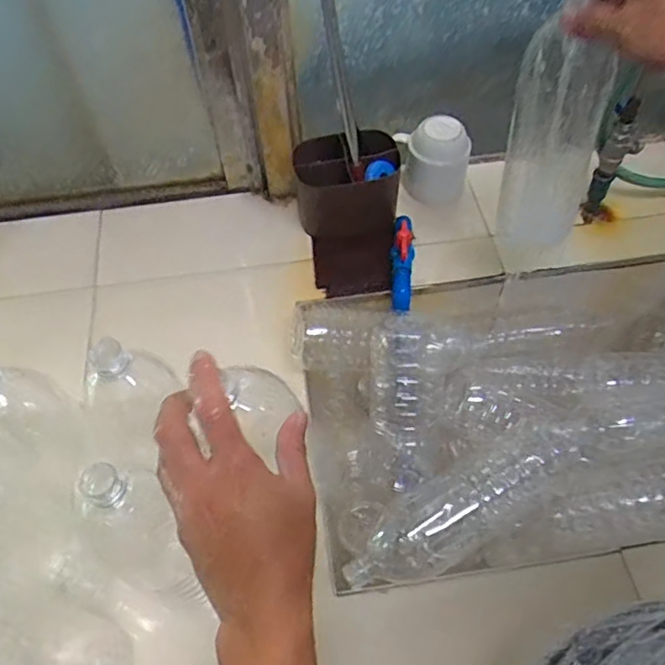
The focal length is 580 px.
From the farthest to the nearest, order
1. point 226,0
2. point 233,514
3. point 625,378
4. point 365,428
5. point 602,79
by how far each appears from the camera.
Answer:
point 365,428 → point 625,378 → point 226,0 → point 602,79 → point 233,514

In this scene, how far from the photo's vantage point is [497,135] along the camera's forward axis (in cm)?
107.0

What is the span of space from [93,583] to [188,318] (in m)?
0.403

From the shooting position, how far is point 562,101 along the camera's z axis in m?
0.617

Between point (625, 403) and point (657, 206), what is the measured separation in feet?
1.396

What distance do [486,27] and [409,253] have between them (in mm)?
344

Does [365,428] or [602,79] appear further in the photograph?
[365,428]

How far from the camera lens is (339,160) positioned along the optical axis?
0.844 meters

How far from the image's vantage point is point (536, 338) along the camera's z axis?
37.19 inches

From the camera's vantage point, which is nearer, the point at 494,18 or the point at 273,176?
the point at 494,18

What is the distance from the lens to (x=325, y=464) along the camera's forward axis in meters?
0.755

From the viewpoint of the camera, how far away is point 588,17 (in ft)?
1.625

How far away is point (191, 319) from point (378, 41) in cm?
49.5

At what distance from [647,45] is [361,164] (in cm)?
44.7

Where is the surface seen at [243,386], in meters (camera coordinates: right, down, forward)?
(-0.064, 0.039, 0.421)

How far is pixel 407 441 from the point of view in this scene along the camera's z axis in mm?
966

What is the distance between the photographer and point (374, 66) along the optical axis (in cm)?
88.0

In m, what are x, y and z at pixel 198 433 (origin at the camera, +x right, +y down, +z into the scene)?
(-0.080, 0.061, 0.349)

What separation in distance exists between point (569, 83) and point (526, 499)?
453mm

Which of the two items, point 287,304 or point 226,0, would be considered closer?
point 226,0

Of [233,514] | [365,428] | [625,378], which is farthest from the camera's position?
[365,428]

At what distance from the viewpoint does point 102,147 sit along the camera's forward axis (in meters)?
0.922

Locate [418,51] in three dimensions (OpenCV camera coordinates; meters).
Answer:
(0.129, -0.422, 0.878)
